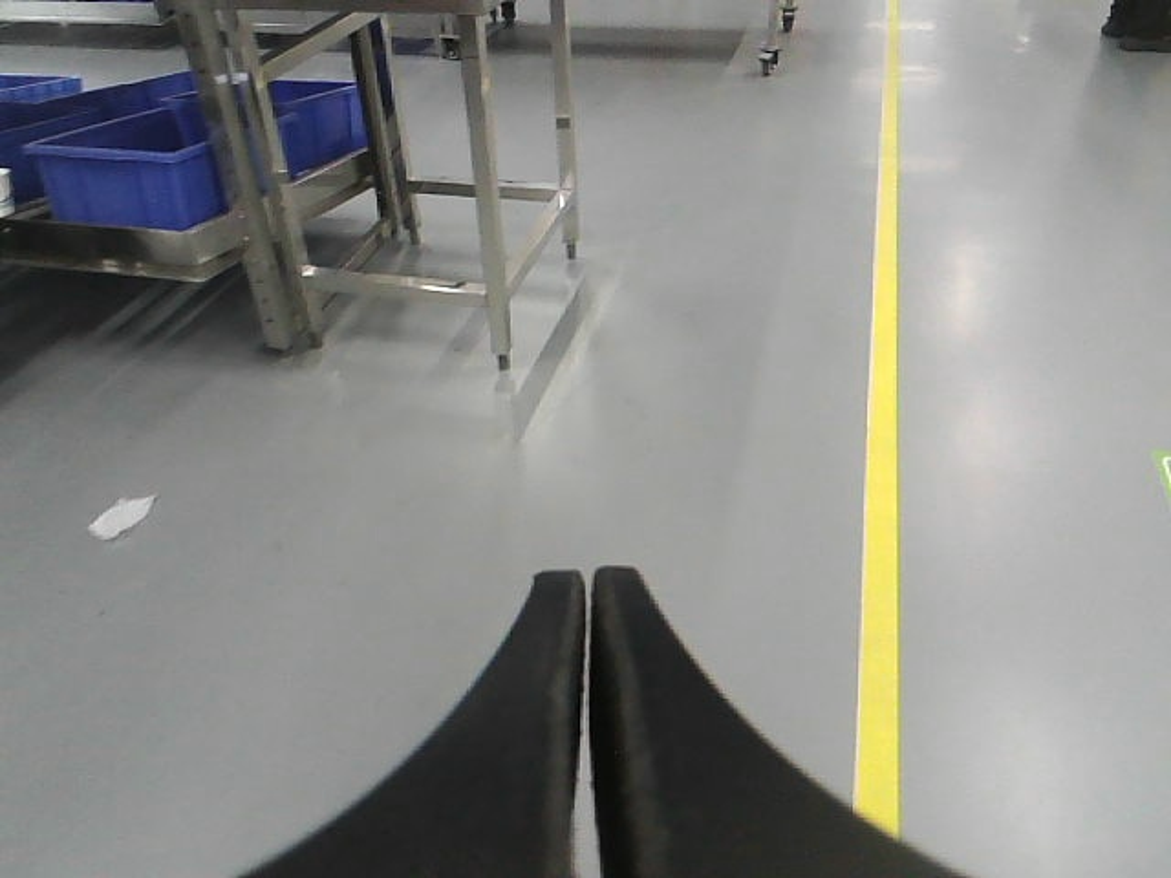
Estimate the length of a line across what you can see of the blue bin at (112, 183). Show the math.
True size ≈ 34.7 cm
Endpoints: (50, 200), (213, 158)
Apparent size = √((213 − 50)² + (200 − 158)²) = 168 px
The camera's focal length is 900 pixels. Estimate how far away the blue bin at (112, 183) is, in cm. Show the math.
Depth = focal length × true size ÷ apparent size = 900 × 34.7 ÷ 168 = 185.9 cm
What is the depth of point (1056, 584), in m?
1.460
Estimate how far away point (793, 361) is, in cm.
201.5
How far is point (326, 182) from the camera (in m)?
2.347
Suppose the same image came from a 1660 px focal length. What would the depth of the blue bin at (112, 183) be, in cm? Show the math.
Depth = focal length × true size ÷ apparent size = 1660 × 34.7 ÷ 168 = 342.9 cm
